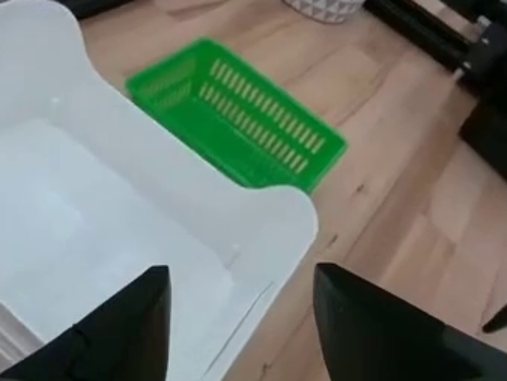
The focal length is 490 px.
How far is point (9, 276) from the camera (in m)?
0.253
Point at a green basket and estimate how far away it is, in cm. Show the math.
Location: (208, 97)
Edges: (163, 62), (318, 181)
Apparent span = √((318 − 163)² + (181 − 62)²) = 195 px
True span ≈ 16.0 cm
Depth = focal length × true span ÷ apparent span = 490 × 16.0 ÷ 195 = 40.2 cm
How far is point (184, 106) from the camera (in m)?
0.419
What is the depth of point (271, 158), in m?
0.424
